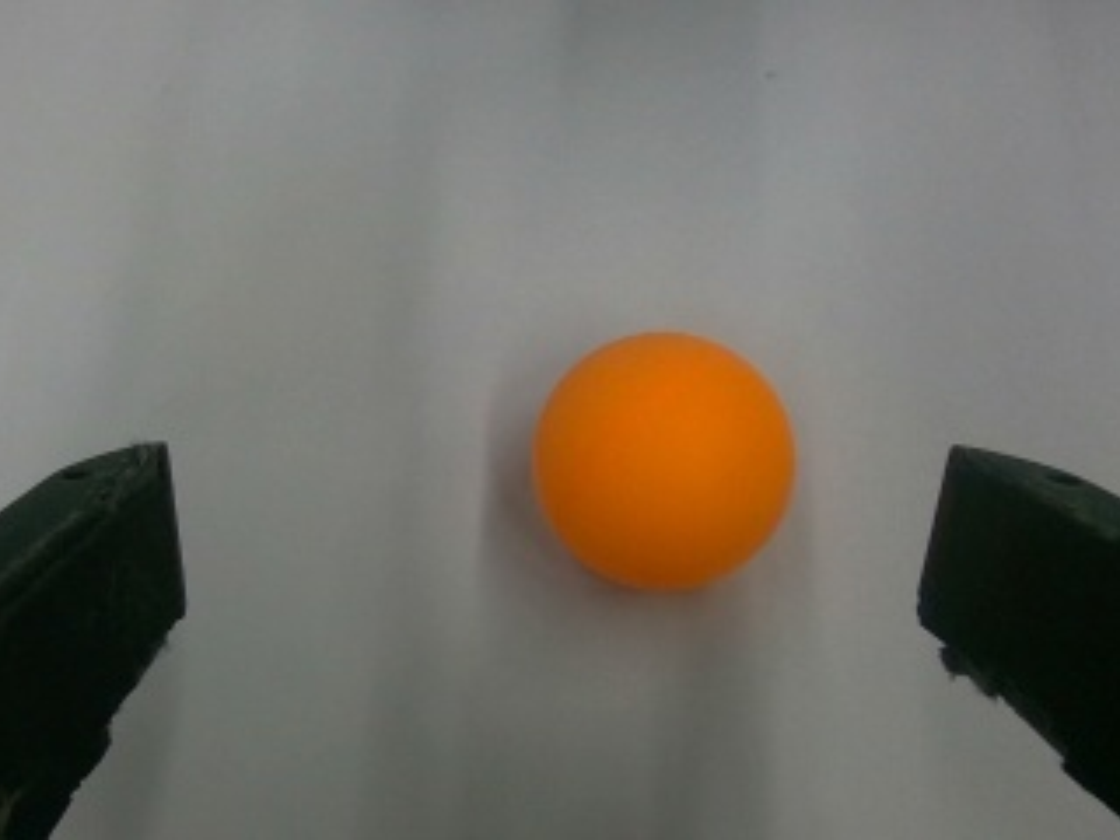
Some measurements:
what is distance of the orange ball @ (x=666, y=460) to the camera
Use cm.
10.7 cm
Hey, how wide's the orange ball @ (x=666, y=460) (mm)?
38 mm
